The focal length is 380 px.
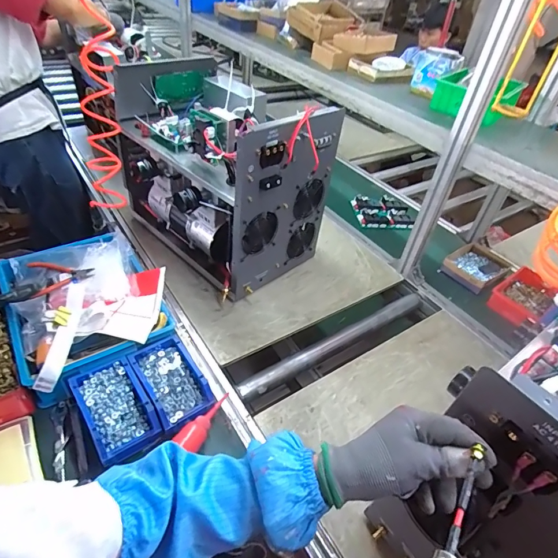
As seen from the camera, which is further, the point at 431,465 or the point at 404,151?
the point at 404,151

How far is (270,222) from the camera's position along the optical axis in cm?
92.7

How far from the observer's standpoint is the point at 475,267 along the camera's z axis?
120.8cm

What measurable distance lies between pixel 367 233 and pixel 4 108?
121.7 cm

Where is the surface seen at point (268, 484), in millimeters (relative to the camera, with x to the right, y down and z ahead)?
(-9, 180, 337)

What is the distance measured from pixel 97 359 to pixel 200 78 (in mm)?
867

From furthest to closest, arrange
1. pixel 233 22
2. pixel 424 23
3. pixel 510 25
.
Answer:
pixel 424 23 → pixel 233 22 → pixel 510 25

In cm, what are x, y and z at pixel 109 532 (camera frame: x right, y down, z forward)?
(-12.4, 18.6, 28.2)

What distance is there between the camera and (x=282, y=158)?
80.8 centimetres

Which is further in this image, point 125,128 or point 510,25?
point 125,128

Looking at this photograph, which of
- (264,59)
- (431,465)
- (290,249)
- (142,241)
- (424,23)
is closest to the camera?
(431,465)

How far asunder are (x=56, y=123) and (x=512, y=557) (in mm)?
1558

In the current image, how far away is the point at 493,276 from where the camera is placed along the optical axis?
117.5 cm

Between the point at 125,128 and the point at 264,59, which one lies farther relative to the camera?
the point at 264,59

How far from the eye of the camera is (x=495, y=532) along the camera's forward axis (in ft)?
1.349

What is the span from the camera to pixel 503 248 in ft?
4.610

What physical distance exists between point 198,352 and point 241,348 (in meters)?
0.098

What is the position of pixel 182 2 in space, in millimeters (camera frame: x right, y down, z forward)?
(-478, -1366, 1901)

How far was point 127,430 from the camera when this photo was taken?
0.670 m

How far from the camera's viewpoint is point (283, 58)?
1.434 meters

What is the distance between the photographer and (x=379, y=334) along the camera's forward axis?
103.0 centimetres

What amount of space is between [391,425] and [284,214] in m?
0.662

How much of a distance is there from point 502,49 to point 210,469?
90.2cm
